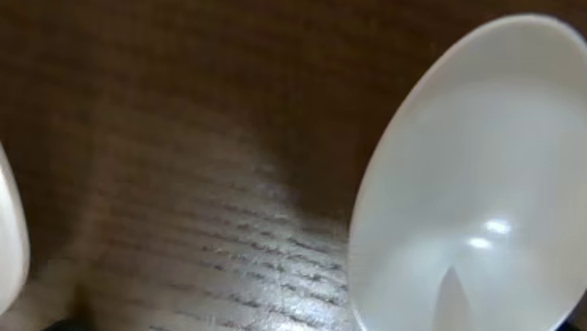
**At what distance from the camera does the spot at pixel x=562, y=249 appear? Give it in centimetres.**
around 7.8 centimetres

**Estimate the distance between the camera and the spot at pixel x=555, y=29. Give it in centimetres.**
around 6.7 centimetres

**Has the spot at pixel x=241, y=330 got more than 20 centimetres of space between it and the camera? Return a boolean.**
false

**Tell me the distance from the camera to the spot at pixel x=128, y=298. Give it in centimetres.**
around 9.3 centimetres

